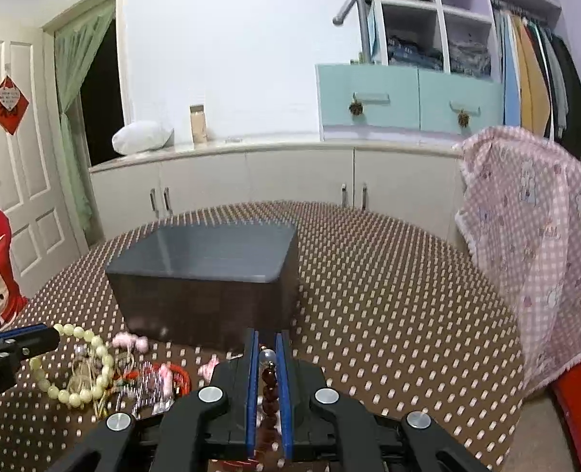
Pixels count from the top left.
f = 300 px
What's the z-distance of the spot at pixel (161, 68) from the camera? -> Roughly 135.3 centimetres.
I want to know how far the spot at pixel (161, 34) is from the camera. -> Roughly 126.6 centimetres.
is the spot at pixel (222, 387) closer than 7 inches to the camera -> Yes.
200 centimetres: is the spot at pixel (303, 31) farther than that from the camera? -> No.
